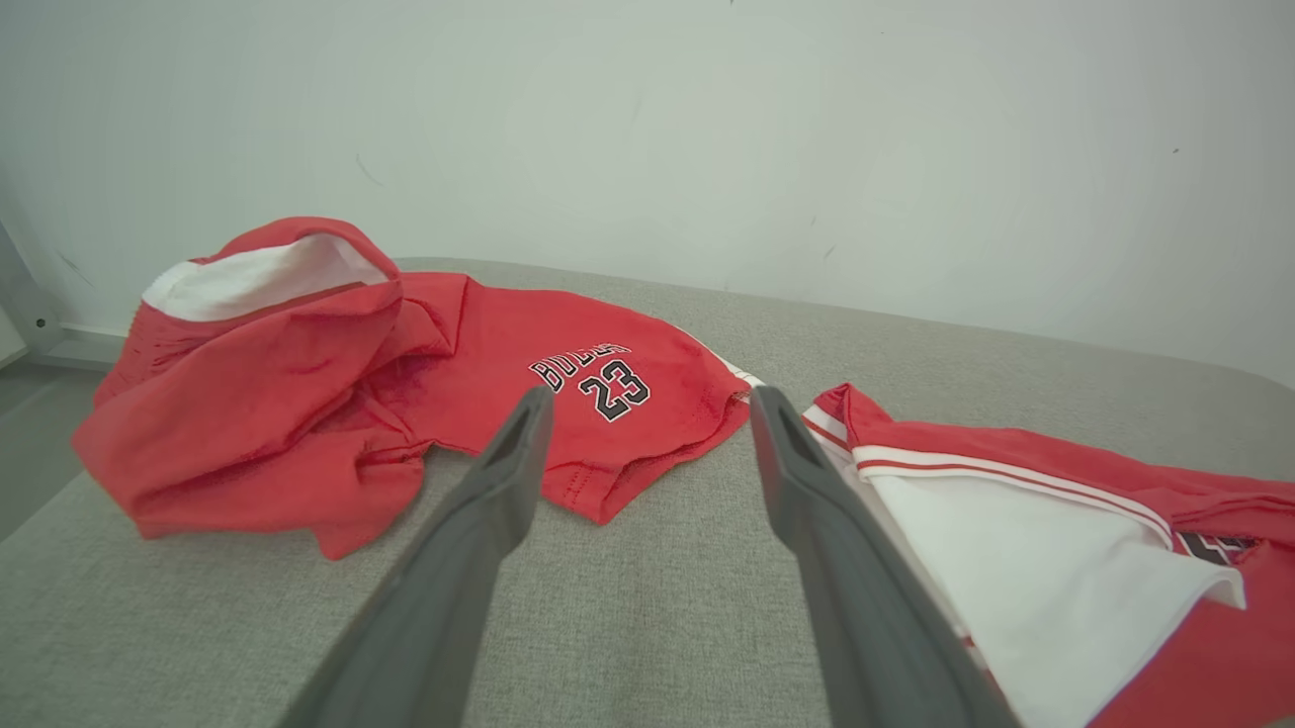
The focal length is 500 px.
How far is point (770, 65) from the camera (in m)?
0.520
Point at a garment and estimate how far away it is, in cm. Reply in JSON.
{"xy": [317, 362], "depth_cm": 21.0}
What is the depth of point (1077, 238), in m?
0.612
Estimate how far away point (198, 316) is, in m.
0.199
